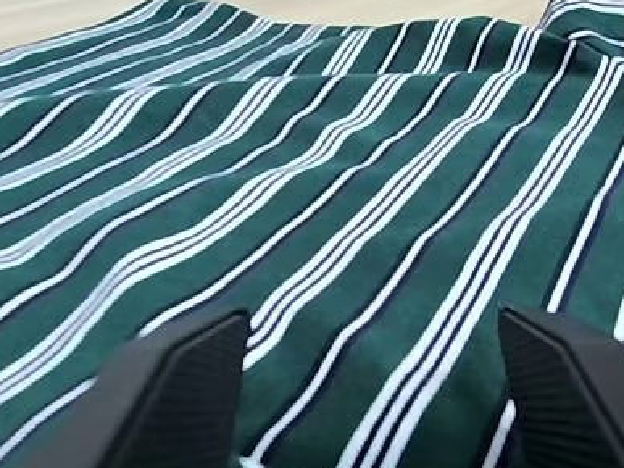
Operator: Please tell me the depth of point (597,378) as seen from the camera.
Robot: approximately 62 mm
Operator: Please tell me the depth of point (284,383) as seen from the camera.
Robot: approximately 118 mm
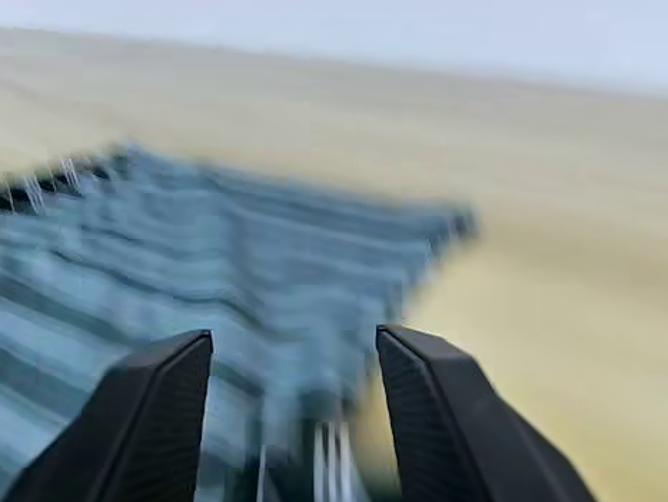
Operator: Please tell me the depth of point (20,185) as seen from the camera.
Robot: approximately 308 mm
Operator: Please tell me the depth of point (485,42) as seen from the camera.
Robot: approximately 552 mm
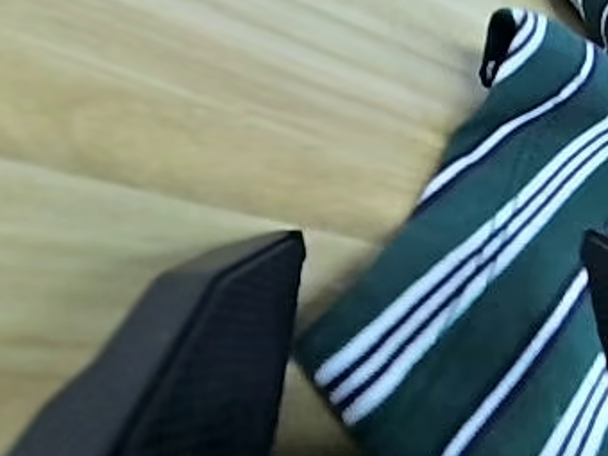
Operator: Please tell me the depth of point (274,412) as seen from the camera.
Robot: approximately 89 mm
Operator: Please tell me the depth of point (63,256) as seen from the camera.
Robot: approximately 97 mm
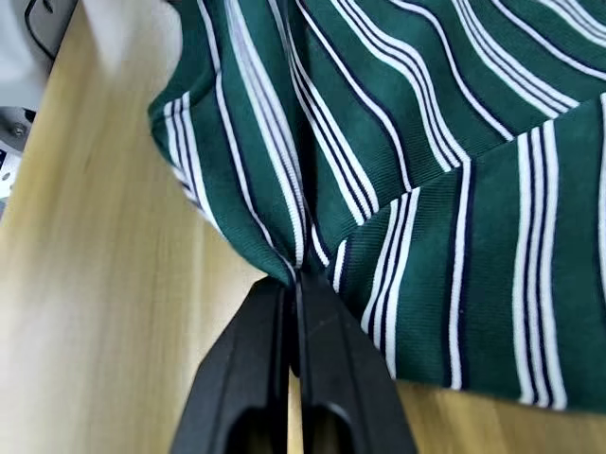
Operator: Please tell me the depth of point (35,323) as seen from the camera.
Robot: approximately 128 mm
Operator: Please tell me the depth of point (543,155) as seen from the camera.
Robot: approximately 104 mm
